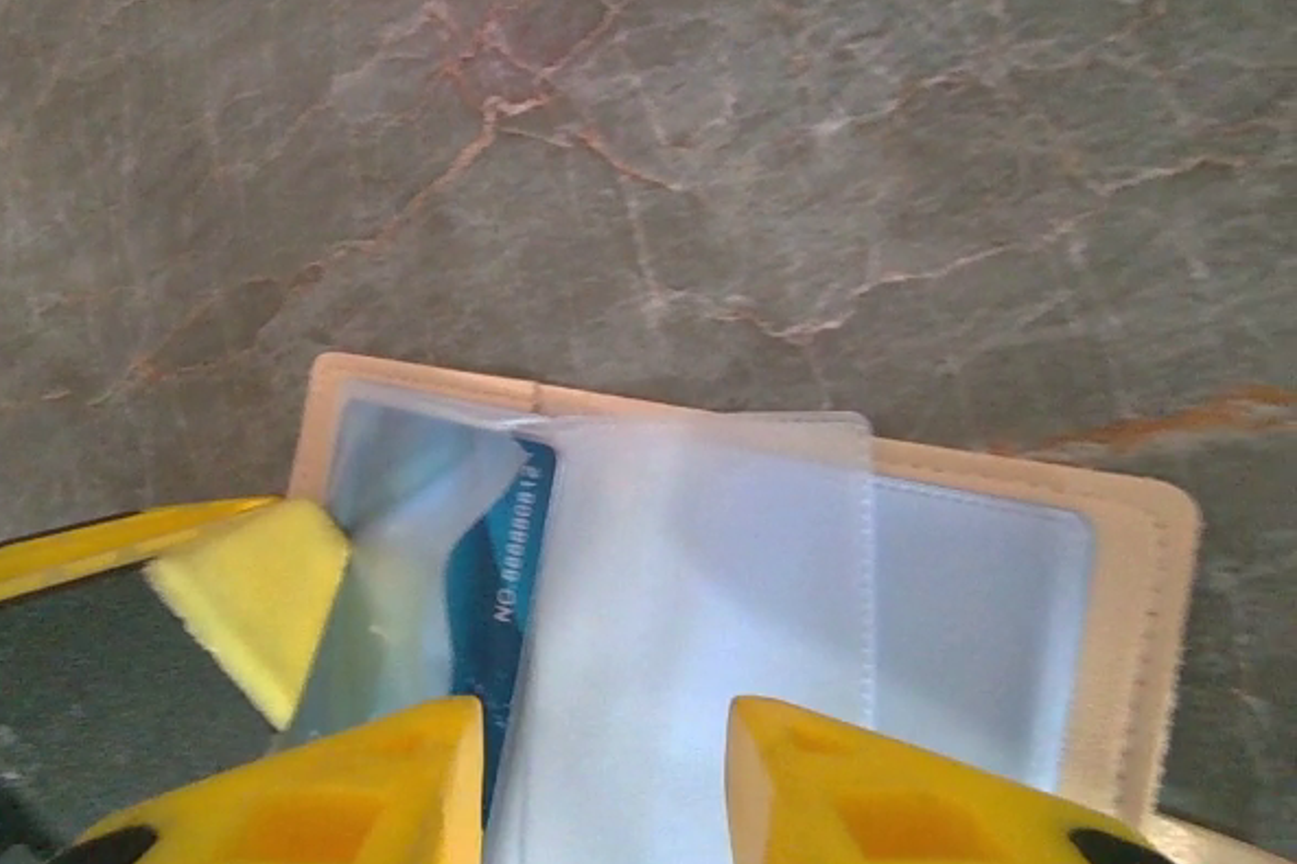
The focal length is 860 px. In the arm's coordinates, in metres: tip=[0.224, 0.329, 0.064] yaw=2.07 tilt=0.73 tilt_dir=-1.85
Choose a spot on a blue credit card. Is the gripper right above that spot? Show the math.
Blue credit card: pixel (493, 567)
Spot straight below the gripper: (759, 658)
Error right in the image ≈ -0.050 m
Error up in the image ≈ 0.010 m
Image right, in the arm's axes = (cos(yaw), sin(yaw)) = (cos(2.07), sin(2.07)) = (-0.479, 0.878)
Image up, in the arm's axes = (-sin(yaw), cos(yaw)) = (-0.878, -0.479)
Move = error right × image right + error up × image up = -0.050 × (-0.479, 0.878) + 0.010 × (-0.878, -0.479) = (0.015, -0.049) m
New position = tip + move = (0.224, 0.329) + (0.015, -0.049) = (0.239, 0.280) m
Distance to move = √(0.015² + (-0.049)²) = 0.051 m
Lined up (within 0.02 m)? 0.051 ≥ 0.02, so no
